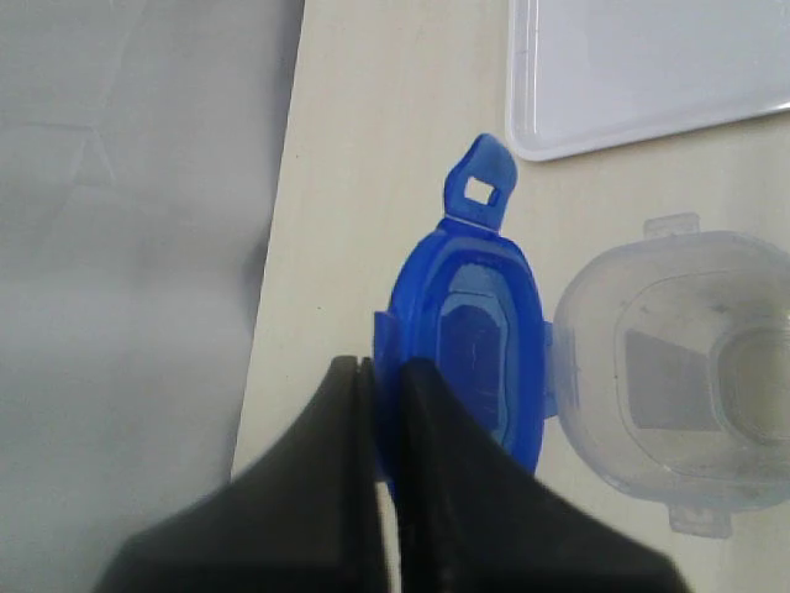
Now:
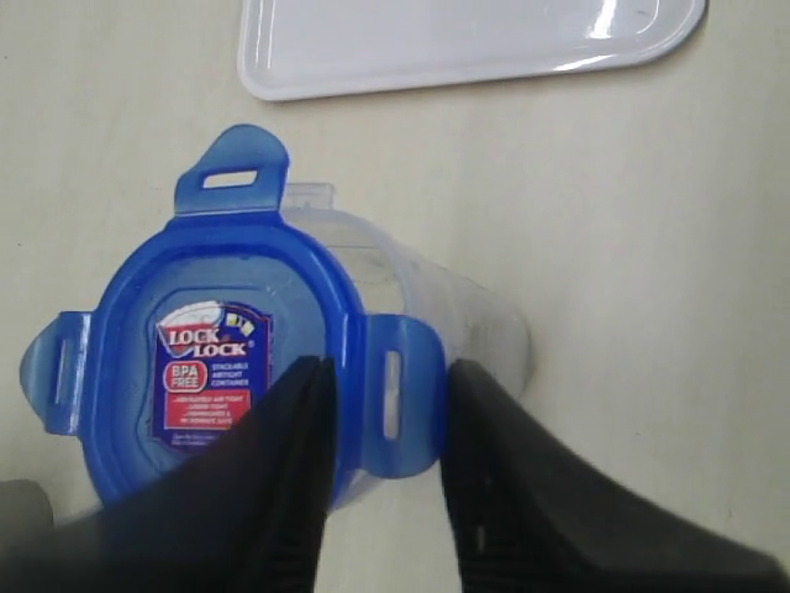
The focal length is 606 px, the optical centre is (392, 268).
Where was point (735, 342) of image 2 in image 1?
out of view
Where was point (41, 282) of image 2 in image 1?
[337, 338]
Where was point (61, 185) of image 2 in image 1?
[349, 255]
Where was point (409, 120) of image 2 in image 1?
[689, 161]
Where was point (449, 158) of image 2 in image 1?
[742, 193]
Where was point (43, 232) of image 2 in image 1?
[336, 296]
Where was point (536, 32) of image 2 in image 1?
out of view
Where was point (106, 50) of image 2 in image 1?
[381, 138]
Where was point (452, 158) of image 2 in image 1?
[745, 192]
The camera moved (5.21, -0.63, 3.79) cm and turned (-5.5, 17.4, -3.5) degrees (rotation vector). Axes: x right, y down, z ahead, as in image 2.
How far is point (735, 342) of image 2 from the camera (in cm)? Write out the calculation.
Match in image 1: out of view, so can't triangulate
Depth ~ 25.3 cm
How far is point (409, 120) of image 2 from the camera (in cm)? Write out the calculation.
Match in image 1: (689, 161)
Lens distortion: small
Without the rotation = (689, 161) rotated by (5.5, -17.4, 3.5) degrees = (495, 124)
Parallax in x = 495 - 409 = 86 px
Pixels from centre = 495 - 392 = 103 px
Depth = (focal length * move right - pixels from centre * move ahead) / parallax = (606 * 5.21 - 103 * 3.79) / 86 = (3157.26 - 390.37) / 86 = 2766.89 / 86 = 32.2 cm
